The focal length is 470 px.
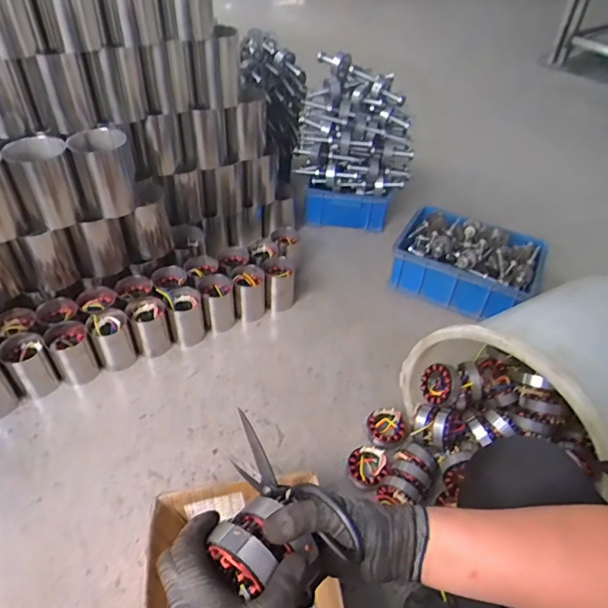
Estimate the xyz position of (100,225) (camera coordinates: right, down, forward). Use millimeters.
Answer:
(-467, -180, 1075)

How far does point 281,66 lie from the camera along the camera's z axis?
4.641 feet

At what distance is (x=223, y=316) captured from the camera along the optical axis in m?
1.225

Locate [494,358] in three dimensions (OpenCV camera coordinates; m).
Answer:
(0.413, 0.119, 1.016)

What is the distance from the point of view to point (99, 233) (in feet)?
3.569

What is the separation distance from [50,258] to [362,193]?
2.890 feet

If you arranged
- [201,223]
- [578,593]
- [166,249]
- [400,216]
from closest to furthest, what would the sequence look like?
1. [578,593]
2. [166,249]
3. [201,223]
4. [400,216]

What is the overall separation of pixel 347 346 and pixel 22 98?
90.6cm

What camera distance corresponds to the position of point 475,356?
41.05 inches

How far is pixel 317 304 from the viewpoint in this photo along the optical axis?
4.223ft

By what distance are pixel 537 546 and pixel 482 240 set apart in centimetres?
99.0

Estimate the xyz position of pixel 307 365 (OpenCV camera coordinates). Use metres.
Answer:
(0.009, 0.152, 1.149)

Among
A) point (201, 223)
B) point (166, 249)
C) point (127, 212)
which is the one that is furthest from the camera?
point (201, 223)

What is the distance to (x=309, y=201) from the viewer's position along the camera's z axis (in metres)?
1.501

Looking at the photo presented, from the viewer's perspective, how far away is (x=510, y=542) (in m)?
0.397

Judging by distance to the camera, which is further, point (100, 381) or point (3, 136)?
point (100, 381)

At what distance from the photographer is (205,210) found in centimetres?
132.3

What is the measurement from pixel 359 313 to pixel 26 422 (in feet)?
2.700

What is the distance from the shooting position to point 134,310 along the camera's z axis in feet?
3.691

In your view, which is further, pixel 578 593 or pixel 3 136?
pixel 3 136

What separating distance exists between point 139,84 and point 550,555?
1130mm

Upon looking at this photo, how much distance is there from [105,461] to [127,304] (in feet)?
1.192

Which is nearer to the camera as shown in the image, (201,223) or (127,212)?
(127,212)
